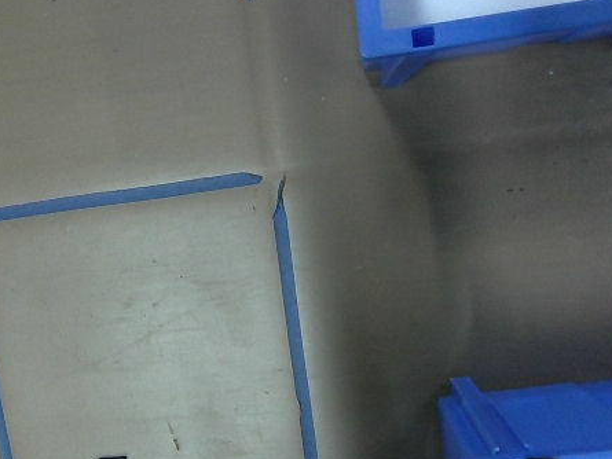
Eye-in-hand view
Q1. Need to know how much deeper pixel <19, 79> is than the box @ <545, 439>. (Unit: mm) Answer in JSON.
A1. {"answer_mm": 92}

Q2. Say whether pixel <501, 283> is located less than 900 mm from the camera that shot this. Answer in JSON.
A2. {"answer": true}

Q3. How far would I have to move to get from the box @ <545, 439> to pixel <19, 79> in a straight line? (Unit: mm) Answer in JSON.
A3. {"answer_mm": 419}

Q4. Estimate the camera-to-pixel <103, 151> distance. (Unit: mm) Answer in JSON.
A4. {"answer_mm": 456}

